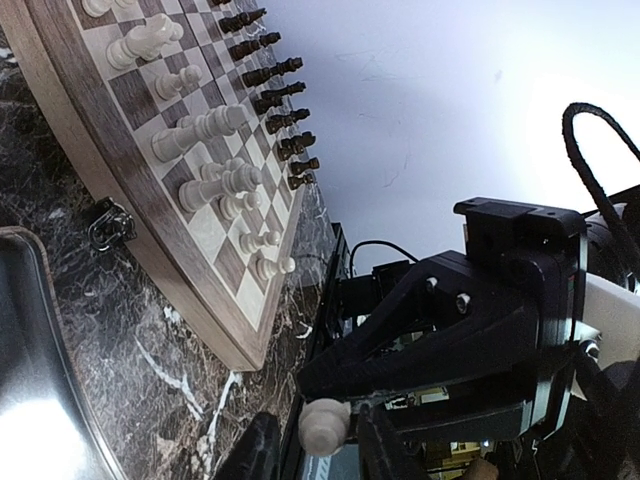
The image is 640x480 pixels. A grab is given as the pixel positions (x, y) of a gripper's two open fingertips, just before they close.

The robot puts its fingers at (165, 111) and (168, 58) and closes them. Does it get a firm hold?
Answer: Yes

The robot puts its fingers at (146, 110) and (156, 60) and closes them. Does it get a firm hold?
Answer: No

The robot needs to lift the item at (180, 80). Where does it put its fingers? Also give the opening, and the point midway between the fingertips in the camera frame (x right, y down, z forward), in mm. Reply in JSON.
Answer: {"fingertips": [[169, 106], [170, 66]], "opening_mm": 31, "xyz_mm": [-84, -92, 178]}

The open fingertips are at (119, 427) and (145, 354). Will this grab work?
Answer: No

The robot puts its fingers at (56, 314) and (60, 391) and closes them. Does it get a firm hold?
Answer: No

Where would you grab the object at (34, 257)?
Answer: [[25, 332], [72, 314]]

